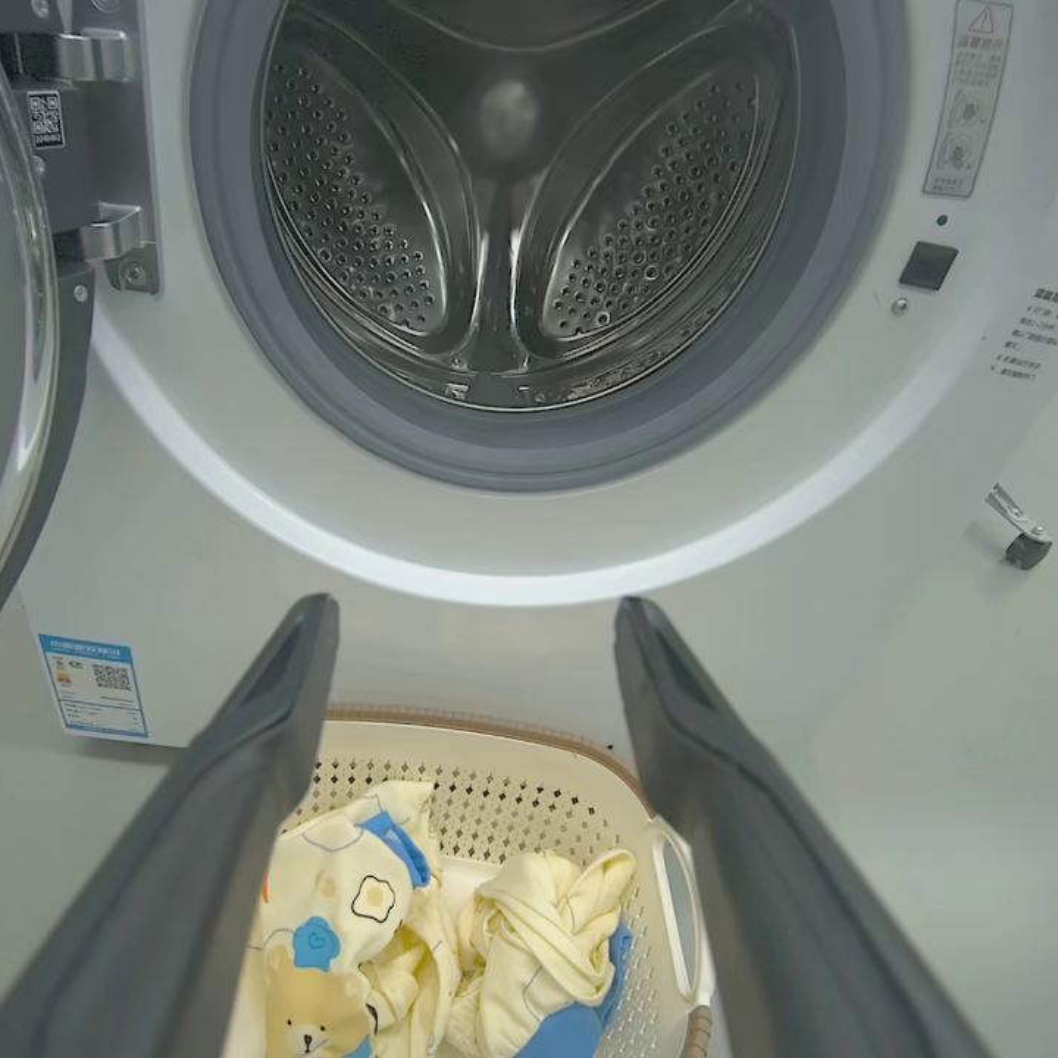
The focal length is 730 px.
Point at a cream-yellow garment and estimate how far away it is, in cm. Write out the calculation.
Pixel: (541, 913)
Endpoints: (460, 944), (609, 959)
Apparent span = √((609 − 460)² + (959 − 944)²) = 150 px
Physical span ≈ 9.1 cm
Distance from the camera = focal length × physical span ÷ apparent span = 730 × 9.1 ÷ 150 = 44.3 cm
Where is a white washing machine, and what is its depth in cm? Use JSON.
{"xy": [587, 310], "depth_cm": 41.3}
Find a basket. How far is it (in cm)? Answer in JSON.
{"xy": [535, 795], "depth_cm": 51.4}
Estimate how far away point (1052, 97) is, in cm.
30.5
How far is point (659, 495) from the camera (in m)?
0.45
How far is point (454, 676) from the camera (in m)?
0.51
